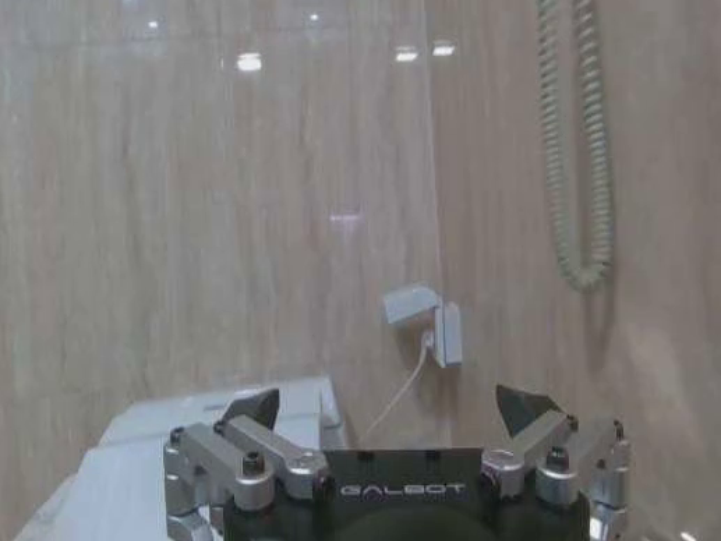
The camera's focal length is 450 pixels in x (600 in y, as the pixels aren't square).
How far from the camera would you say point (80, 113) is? Roughly 101.4 cm.
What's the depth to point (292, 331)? Estimated at 99.1 cm.
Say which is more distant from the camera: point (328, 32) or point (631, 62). Point (328, 32) lies farther out.
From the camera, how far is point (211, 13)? 103.3 cm, roughly.
